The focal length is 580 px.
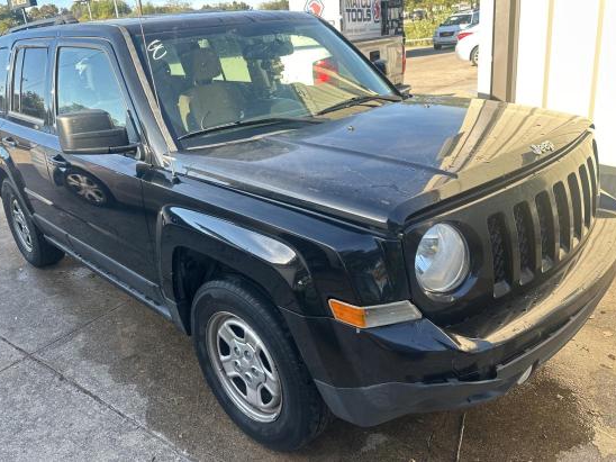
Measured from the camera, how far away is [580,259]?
2.59m

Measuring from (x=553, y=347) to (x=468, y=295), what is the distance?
504mm

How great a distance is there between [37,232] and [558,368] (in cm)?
409

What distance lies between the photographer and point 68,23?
13.3 feet

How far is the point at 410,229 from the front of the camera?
1980 millimetres

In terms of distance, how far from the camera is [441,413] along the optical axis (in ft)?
9.46

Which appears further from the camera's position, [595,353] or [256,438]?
[595,353]

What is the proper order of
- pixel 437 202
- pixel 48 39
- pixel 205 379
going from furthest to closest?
pixel 48 39, pixel 205 379, pixel 437 202

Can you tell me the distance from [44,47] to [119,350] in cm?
210

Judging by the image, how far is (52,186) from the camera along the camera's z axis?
392 centimetres

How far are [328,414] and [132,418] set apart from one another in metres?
1.19

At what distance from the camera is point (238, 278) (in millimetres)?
2511

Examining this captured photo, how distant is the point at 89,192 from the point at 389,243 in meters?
2.18

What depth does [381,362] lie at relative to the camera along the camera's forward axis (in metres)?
2.03

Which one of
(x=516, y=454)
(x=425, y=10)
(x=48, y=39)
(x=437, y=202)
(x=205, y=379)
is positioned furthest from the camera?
(x=425, y=10)

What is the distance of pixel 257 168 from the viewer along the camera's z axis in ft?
8.01

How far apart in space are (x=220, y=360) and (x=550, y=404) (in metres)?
1.64

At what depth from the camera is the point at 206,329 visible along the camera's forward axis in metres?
2.79

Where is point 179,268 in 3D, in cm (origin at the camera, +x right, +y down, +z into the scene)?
(-64, 18, 283)

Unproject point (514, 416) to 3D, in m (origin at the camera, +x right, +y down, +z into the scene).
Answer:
(0.99, 0.89, 2.81)

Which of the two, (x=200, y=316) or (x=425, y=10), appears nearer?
(x=200, y=316)

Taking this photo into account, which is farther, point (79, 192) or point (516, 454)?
point (79, 192)

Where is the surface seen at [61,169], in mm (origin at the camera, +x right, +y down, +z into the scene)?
(-1597, -400, 3683)
